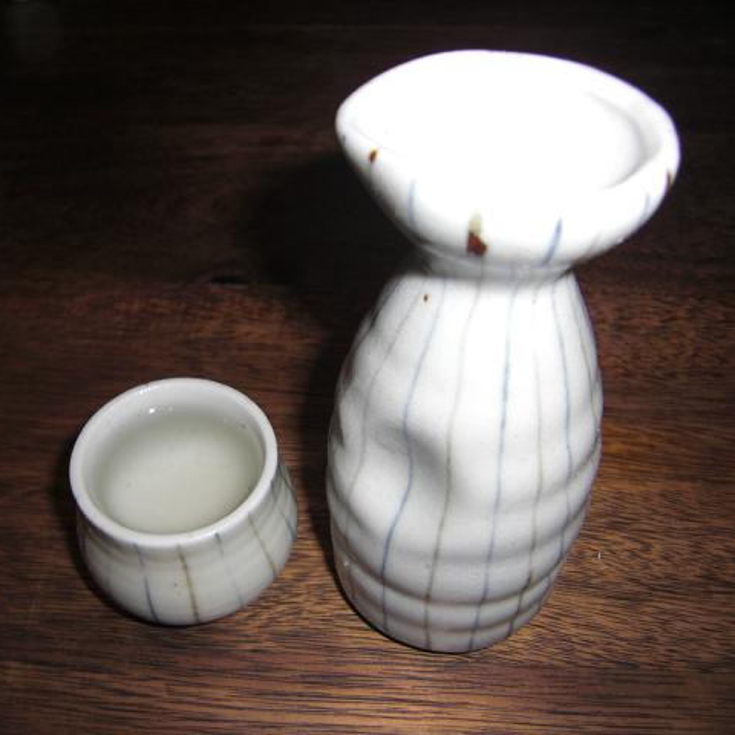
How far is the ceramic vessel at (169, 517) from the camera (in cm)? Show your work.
Edge pixels: (183, 377), (183, 625)
Physical size ≈ 6.6 cm
Apparent size = 625 - 377 = 248 px
Focal length ≈ 790 px
Distance = focal length · physical size / apparent size = 790 · 6.6 / 248 = 21.0 cm
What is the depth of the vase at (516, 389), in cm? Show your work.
Edge pixels: (486, 48), (471, 650)
Physical size ≈ 13.4 cm
Apparent size = √((486 - 471)² + (650 - 48)²) = 602 px
Distance = focal length · physical size / apparent size = 790 · 13.4 / 602 = 17.6 cm
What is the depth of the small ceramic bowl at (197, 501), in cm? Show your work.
Edge pixels: (183, 377), (183, 625)
Physical size ≈ 6.6 cm
Apparent size = 625 - 377 = 248 px
Distance = focal length · physical size / apparent size = 790 · 6.6 / 248 = 21.0 cm
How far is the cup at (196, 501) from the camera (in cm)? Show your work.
Edge pixels: (182, 377), (182, 625)
Physical size ≈ 6.6 cm
Apparent size = 625 - 377 = 248 px
Distance = focal length · physical size / apparent size = 790 · 6.6 / 248 = 21.0 cm
